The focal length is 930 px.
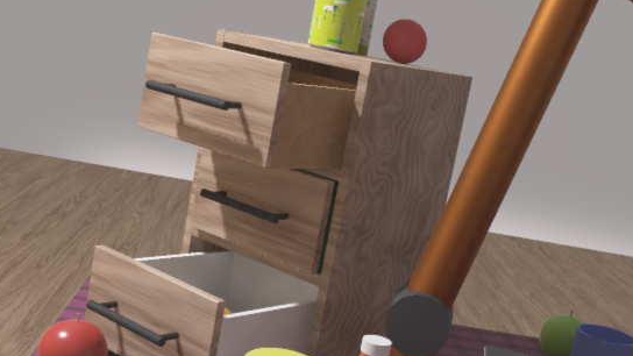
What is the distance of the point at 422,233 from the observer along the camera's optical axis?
1.268 metres

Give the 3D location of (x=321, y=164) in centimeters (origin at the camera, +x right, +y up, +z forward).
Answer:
(0.6, 1.6, 109.9)

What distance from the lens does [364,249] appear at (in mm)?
1170

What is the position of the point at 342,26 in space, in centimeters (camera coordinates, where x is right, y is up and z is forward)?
(3.4, 19.6, 120.3)

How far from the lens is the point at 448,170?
4.196ft

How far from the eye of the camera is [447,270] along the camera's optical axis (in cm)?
99.7

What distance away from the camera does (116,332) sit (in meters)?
1.125

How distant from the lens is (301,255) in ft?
3.741

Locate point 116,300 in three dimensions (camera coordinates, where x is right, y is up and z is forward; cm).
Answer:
(-23.9, -14.7, 112.5)

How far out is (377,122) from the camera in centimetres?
112.5

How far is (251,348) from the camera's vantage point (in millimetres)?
1083

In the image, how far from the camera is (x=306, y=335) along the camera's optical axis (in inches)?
45.63

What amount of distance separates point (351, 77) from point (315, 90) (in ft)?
1.143
